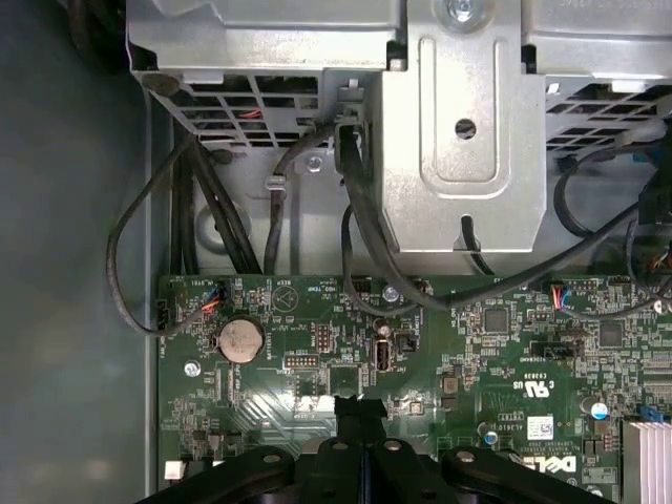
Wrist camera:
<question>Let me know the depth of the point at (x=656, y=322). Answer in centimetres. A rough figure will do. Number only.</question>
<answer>21</answer>
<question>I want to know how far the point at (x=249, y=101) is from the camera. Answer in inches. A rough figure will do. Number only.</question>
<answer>6</answer>
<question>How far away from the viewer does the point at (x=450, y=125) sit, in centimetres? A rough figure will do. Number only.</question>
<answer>12</answer>
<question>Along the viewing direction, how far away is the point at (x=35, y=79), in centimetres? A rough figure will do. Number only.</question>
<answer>12</answer>
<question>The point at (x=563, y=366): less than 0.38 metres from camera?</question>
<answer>yep</answer>
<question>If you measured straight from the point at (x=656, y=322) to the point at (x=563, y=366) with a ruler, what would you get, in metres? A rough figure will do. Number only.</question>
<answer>0.05</answer>
